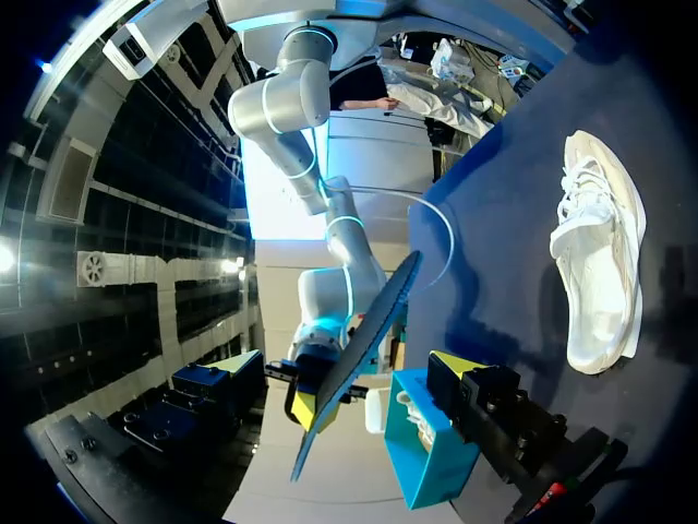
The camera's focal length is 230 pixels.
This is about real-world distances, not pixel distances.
Going straight from point column 273, row 456 to point column 169, row 281 covers 12.1 feet.
The range from the camera to point column 211, row 305 is 16.2 feet.
The estimated depth of point column 169, row 281 from the camera is 11.6 feet.
